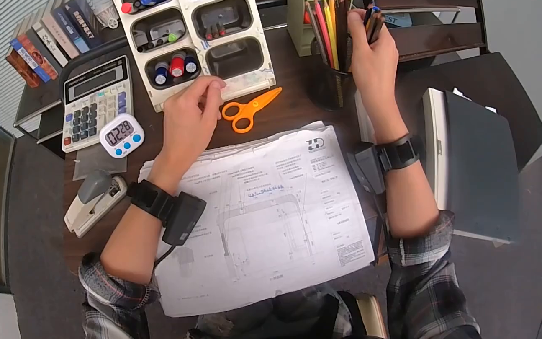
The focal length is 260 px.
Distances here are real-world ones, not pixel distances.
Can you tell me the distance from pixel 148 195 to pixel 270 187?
15.7 centimetres

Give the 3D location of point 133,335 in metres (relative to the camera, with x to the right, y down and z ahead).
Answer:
(-0.149, 0.202, 0.225)

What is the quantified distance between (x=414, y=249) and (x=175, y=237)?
0.302 metres

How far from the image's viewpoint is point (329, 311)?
0.452 meters

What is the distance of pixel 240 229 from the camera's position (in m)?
0.323

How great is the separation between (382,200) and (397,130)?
99 mm

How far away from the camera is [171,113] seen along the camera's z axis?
292 mm

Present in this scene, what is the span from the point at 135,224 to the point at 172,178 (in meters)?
0.077

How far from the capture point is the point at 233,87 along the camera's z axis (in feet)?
1.220

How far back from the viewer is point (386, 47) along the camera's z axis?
26.4 centimetres

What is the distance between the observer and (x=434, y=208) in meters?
0.284

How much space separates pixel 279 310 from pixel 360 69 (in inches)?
16.80

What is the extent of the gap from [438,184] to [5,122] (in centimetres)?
202.1

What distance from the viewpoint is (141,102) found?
1.296ft

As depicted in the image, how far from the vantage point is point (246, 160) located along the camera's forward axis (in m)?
0.351

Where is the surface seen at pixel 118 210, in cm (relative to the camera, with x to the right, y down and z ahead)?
(-22.6, 6.8, 33.6)

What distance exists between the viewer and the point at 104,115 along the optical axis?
36.4 cm

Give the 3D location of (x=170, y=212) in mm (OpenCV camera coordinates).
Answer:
(-121, 55, 298)
